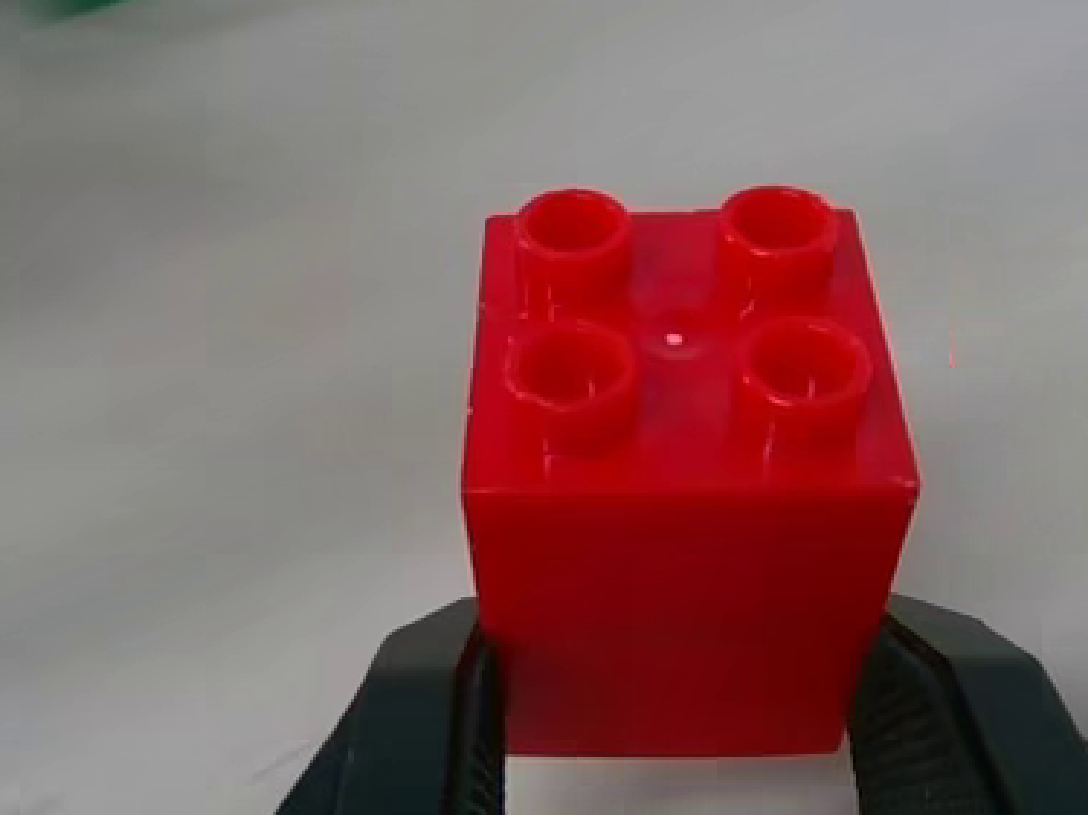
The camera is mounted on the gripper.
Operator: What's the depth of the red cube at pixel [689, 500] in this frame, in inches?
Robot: 3.0 in or so.
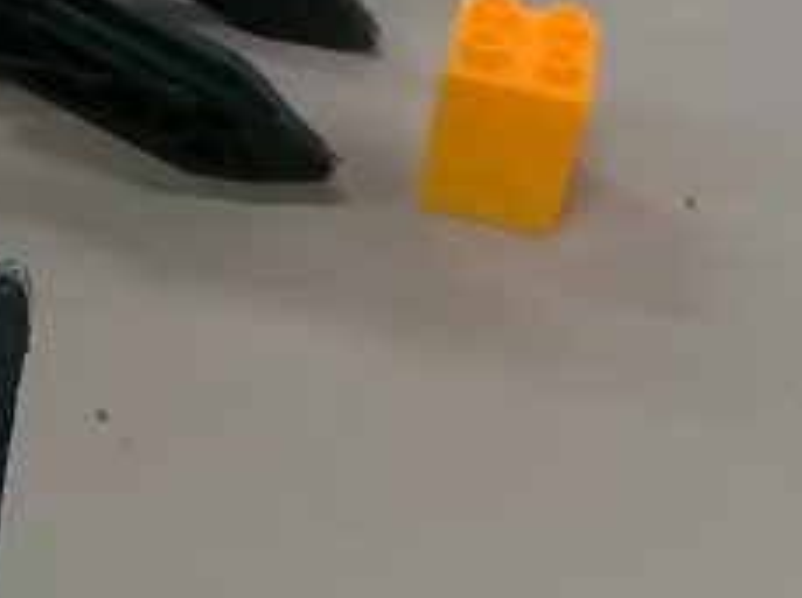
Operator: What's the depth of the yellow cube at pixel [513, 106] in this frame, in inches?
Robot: 11.0 in or so.
